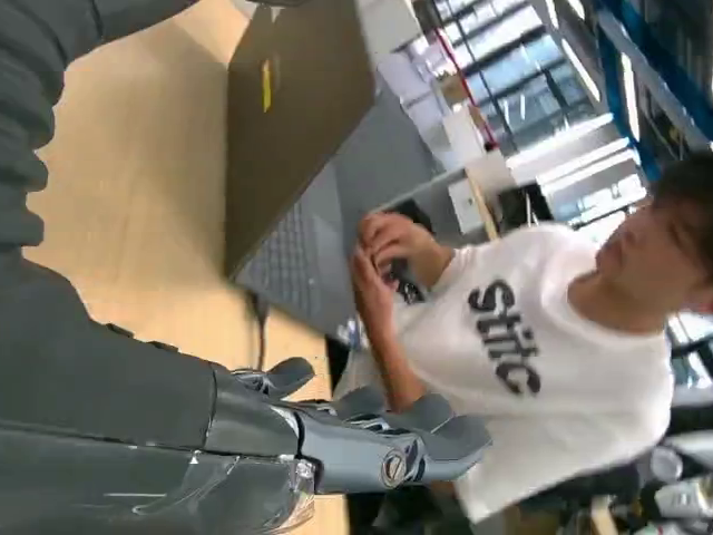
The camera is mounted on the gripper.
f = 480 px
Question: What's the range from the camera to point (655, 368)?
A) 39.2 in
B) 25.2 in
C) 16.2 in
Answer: B

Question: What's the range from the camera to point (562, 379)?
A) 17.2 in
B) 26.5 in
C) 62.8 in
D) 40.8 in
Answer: B

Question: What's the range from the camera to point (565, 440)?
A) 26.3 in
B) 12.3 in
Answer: A

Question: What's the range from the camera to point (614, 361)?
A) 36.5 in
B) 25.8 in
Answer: B

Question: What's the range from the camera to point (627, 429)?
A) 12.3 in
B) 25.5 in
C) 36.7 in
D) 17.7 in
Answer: B

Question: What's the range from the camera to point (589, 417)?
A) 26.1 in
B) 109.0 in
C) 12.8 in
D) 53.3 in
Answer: A

